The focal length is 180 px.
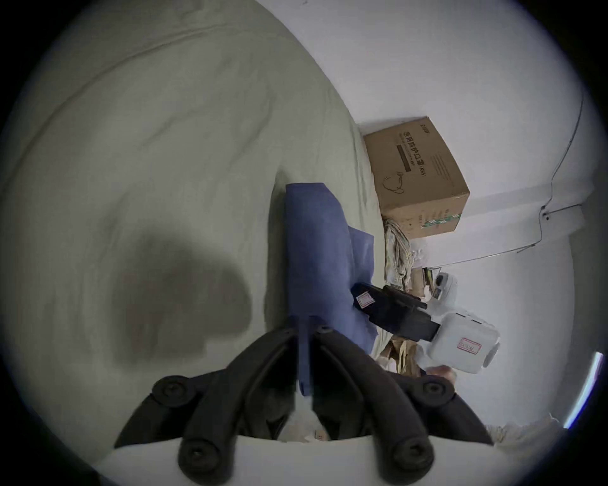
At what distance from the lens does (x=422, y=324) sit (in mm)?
181

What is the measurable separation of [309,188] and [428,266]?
316.9 cm

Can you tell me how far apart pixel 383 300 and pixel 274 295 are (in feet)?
0.462

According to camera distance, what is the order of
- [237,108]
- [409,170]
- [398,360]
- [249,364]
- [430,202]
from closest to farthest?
[249,364], [237,108], [430,202], [409,170], [398,360]

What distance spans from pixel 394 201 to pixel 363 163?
0.909 ft

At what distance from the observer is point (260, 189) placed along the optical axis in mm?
153

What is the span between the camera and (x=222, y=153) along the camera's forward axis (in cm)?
12.1

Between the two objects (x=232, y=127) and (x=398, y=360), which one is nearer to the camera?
(x=232, y=127)

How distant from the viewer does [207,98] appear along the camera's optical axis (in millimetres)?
108

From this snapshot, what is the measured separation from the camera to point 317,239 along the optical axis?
0.159m

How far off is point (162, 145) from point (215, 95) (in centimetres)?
8.2

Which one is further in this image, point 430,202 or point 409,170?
point 409,170

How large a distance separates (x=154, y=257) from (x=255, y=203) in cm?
9.0

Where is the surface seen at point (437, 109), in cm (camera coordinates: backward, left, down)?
(-70.7, -83.3, -84.0)

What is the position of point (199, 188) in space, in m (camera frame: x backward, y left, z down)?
(-0.103, 0.070, -0.037)

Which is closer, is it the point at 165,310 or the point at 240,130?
the point at 165,310

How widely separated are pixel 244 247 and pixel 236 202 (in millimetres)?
35

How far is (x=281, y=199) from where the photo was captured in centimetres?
17.6

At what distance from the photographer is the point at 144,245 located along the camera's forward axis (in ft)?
0.230

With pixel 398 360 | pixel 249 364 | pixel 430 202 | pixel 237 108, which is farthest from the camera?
pixel 398 360

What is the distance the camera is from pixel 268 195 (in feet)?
0.527

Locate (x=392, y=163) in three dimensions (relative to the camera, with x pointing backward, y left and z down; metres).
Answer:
(-0.879, -0.500, -0.456)

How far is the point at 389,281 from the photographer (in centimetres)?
66.1
